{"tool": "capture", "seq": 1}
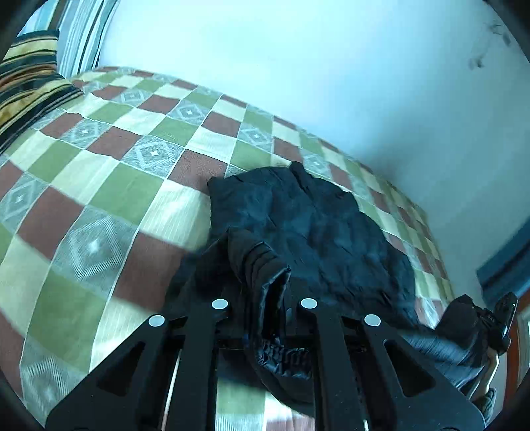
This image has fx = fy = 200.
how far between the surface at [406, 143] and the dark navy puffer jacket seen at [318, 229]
around 75.3 centimetres
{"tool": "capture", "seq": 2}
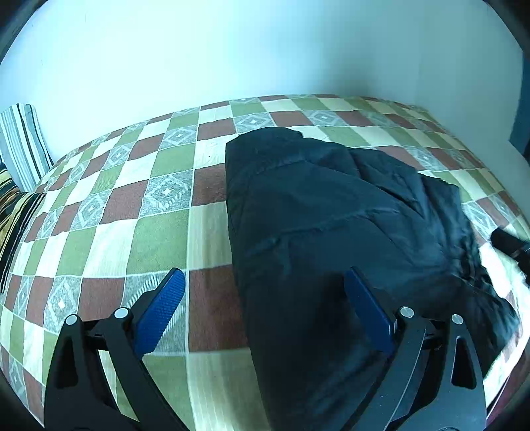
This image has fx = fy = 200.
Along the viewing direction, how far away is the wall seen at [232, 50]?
around 52.0 centimetres
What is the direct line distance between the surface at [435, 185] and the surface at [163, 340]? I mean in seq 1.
around 132.4 centimetres
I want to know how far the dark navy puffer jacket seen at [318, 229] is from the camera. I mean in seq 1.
around 36.9 centimetres
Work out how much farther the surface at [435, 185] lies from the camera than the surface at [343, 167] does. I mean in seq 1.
around 19.8 centimetres
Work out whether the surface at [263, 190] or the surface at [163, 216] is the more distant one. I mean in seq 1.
the surface at [263, 190]
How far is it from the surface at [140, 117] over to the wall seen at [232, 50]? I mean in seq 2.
around 41.9 centimetres
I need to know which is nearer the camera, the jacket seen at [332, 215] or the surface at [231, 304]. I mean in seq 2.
the jacket seen at [332, 215]
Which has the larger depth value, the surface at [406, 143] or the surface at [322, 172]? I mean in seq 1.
the surface at [406, 143]
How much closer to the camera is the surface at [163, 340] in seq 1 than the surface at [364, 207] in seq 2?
9.5 centimetres
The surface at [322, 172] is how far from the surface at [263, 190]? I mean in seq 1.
around 28.9 centimetres
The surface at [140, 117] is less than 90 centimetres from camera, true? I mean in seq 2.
yes
